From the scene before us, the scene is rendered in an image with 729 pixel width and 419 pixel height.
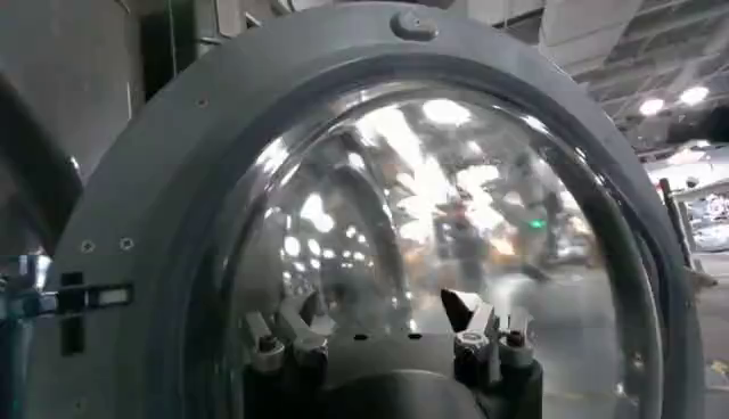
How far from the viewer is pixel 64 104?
0.255m

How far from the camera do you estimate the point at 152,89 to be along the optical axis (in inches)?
13.64

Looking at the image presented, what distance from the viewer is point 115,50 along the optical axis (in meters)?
0.312

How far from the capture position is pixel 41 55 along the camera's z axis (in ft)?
0.814

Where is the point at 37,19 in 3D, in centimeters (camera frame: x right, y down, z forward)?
(-21.9, -12.8, 25.3)

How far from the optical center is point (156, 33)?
36.6cm

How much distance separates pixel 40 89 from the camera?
0.792 feet

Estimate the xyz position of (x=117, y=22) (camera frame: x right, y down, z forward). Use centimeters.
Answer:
(-21.0, -16.2, 32.1)

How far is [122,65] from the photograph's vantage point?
0.317 meters

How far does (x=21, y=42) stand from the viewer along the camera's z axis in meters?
0.238

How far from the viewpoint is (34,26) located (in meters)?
0.250
